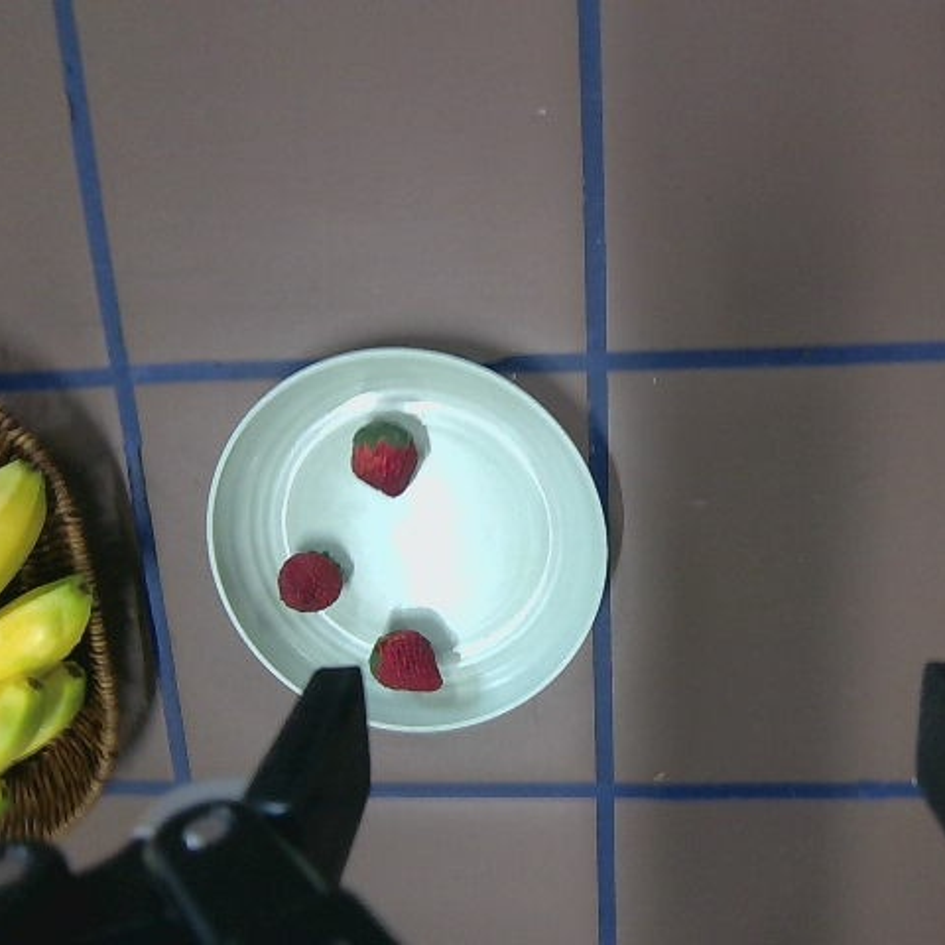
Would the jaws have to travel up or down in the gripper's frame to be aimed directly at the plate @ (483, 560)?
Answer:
down
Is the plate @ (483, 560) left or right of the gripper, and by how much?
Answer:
left by 6.5 cm
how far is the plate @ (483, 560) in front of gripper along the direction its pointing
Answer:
29.8 cm
